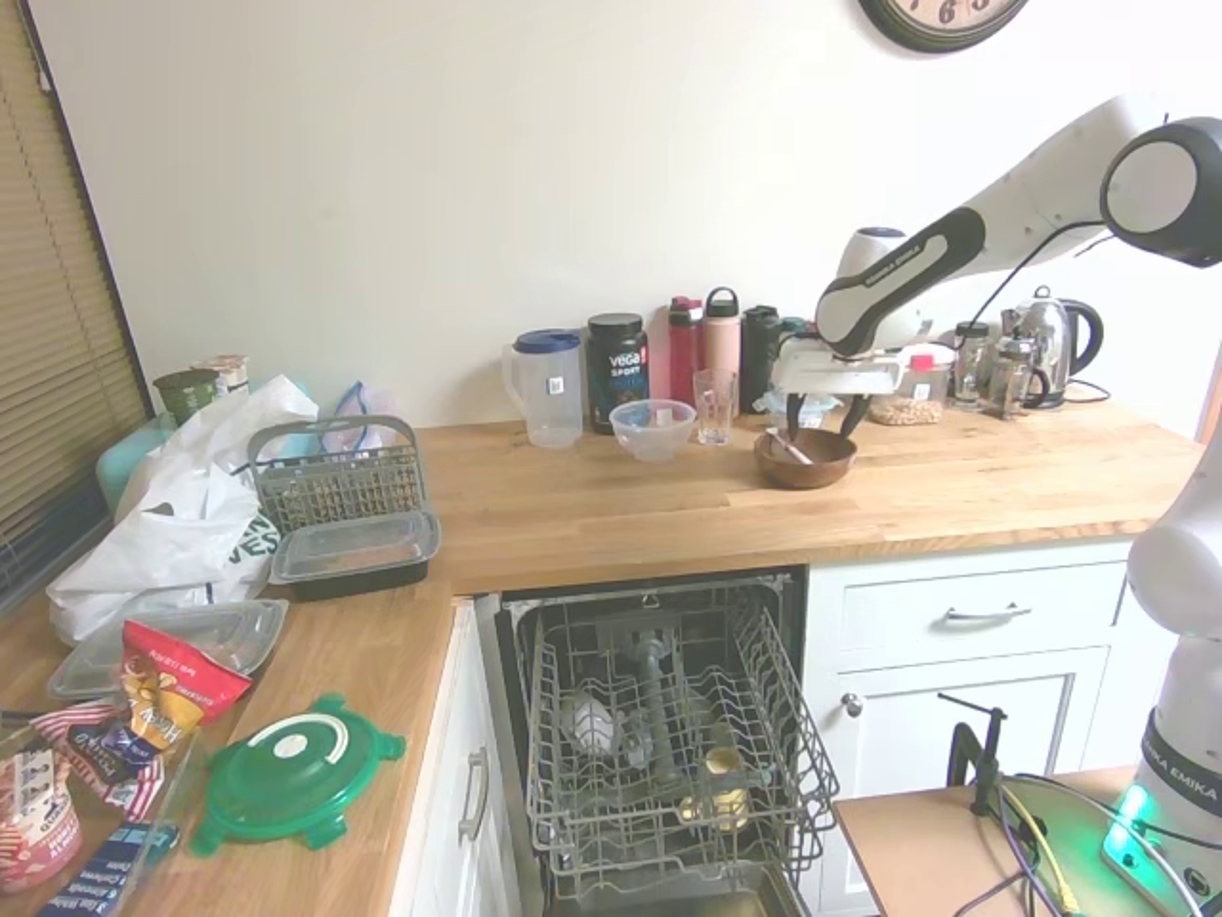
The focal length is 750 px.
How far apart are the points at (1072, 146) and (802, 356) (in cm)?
45.4
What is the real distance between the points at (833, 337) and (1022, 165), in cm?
27.7
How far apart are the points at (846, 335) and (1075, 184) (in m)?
0.293
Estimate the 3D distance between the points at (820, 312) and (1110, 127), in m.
0.362
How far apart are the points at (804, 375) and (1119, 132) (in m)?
0.515
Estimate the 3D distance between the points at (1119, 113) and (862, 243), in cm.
35.9
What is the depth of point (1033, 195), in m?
0.747
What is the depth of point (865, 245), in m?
1.010
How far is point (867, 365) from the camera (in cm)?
114.0
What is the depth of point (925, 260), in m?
0.839
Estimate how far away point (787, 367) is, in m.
1.122
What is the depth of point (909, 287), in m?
0.861
